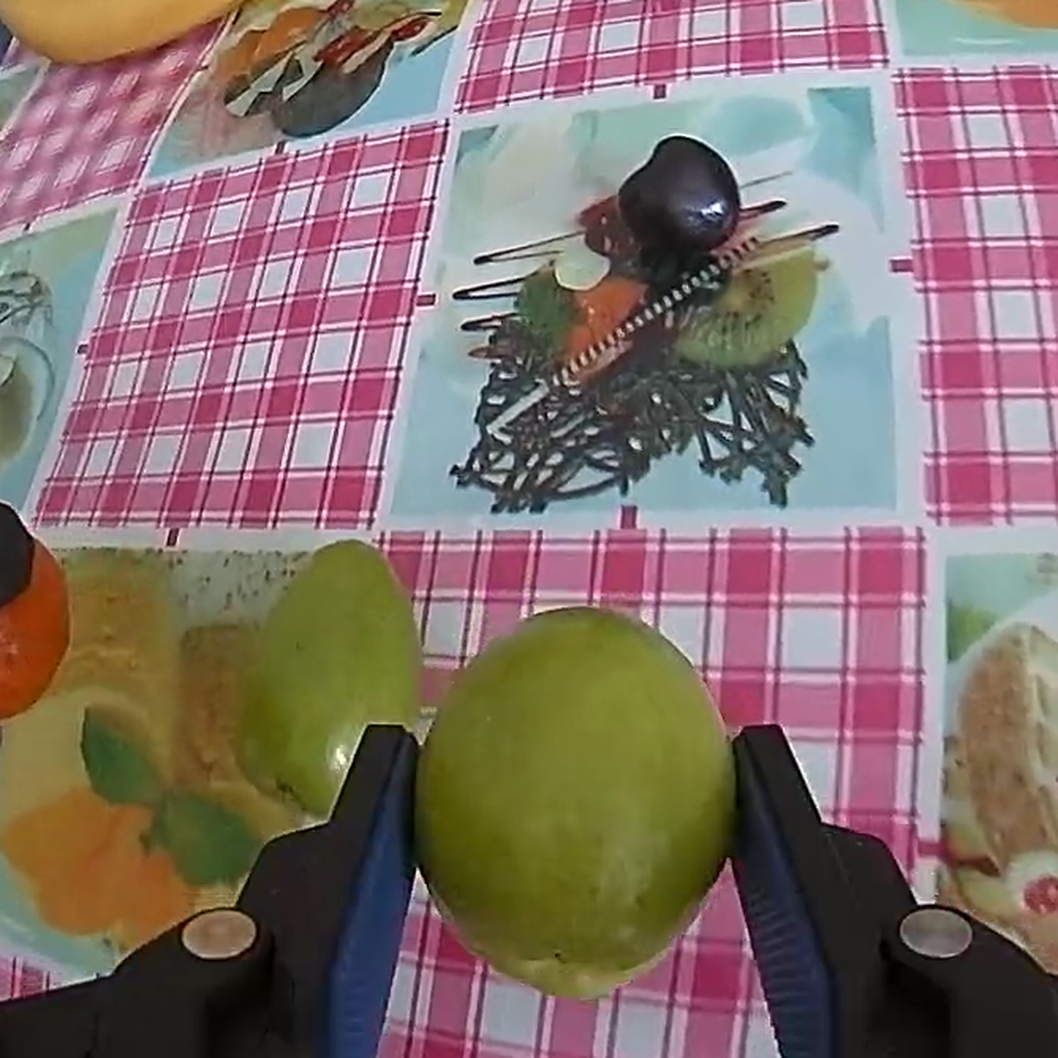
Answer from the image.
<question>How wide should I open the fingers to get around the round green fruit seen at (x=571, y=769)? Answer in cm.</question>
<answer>3.5 cm</answer>
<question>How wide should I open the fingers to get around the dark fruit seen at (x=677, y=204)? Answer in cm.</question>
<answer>2.6 cm</answer>
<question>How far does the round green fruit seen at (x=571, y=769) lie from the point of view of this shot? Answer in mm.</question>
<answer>96 mm</answer>
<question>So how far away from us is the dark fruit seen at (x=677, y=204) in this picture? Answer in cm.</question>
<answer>21.1 cm</answer>
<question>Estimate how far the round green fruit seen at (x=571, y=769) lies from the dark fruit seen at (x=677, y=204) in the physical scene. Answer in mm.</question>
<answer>151 mm</answer>
